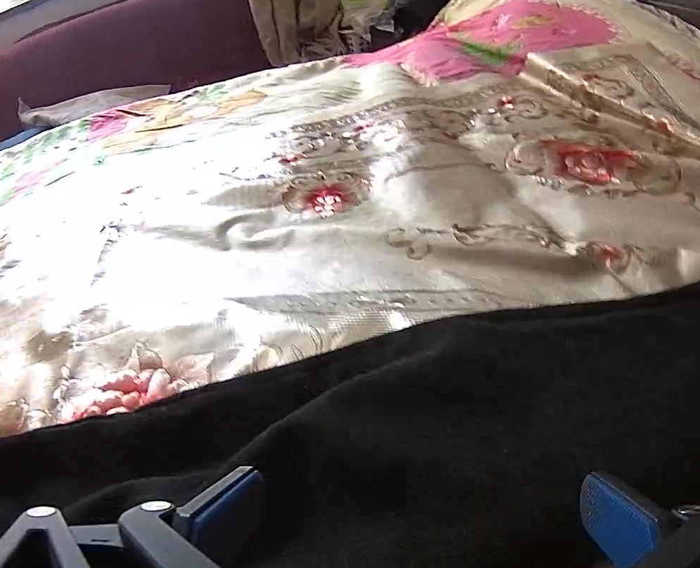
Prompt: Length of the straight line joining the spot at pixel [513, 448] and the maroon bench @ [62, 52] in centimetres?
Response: roughly 206.5 cm

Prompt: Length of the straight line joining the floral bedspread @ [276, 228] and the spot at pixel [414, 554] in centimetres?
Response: roughly 32.0 cm

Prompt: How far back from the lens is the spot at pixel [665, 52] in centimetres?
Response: roughly 57.5 cm

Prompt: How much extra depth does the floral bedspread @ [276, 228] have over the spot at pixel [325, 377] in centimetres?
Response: roughly 17.5 cm

